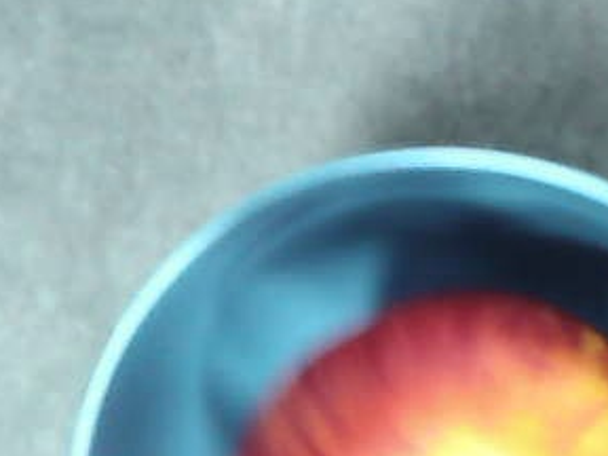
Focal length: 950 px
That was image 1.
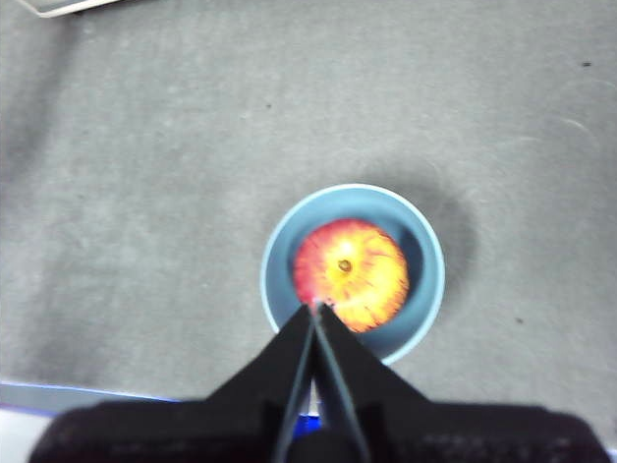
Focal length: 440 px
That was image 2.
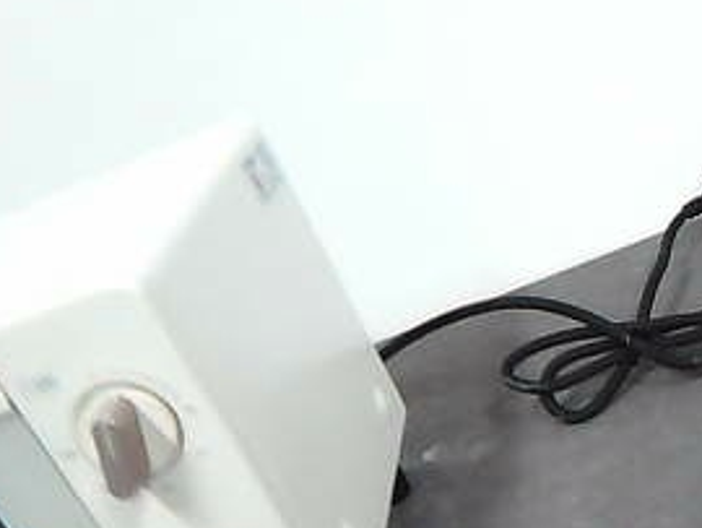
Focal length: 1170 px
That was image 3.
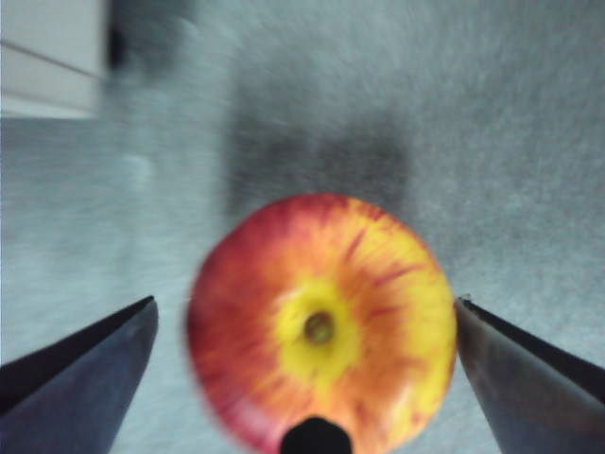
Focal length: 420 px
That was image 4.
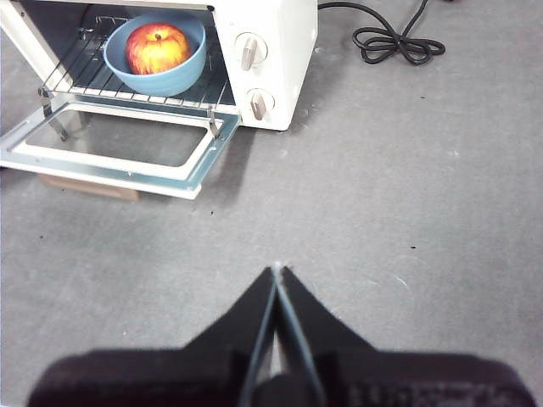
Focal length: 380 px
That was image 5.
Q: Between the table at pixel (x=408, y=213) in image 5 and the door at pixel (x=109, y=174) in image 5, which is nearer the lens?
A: door
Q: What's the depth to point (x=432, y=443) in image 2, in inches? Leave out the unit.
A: 2.1
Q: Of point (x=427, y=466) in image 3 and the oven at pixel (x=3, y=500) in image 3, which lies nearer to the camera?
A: oven at pixel (x=3, y=500) in image 3
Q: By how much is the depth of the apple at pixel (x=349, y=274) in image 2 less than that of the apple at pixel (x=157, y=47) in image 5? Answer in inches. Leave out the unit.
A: 6.0
